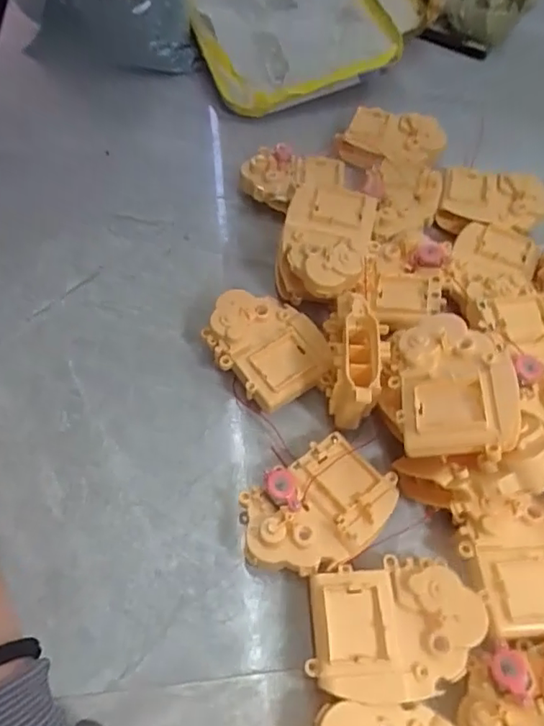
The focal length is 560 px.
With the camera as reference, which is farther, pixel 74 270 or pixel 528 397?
pixel 74 270

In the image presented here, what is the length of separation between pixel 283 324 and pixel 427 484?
0.15 metres

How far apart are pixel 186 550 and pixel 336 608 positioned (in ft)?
0.34

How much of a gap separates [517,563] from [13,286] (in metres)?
0.44

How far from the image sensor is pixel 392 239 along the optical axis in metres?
0.48

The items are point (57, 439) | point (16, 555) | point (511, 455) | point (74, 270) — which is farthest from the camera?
point (74, 270)

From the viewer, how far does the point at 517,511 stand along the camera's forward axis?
358 mm

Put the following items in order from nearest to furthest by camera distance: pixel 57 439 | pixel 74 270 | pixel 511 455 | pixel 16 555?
pixel 511 455 → pixel 16 555 → pixel 57 439 → pixel 74 270

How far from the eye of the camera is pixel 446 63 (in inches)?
27.46

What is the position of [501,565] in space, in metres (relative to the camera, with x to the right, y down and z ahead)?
(0.138, 0.121, 0.341)

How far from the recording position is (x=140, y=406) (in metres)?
0.42

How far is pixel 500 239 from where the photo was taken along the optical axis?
48.3cm

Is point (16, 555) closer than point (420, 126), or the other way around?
point (16, 555)

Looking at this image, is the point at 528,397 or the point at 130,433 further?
the point at 130,433

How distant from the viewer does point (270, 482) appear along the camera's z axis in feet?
1.16

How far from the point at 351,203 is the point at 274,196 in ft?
0.28

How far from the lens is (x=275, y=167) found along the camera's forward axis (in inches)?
20.27

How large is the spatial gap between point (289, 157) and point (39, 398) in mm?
308

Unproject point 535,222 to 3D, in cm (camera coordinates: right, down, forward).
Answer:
(24.6, -13.1, 52.3)

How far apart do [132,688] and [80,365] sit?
0.23 m

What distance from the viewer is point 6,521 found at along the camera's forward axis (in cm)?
37.4

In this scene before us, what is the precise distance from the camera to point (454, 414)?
0.33 metres

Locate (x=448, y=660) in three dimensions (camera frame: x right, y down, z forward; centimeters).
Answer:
(9.9, 16.6, 31.8)
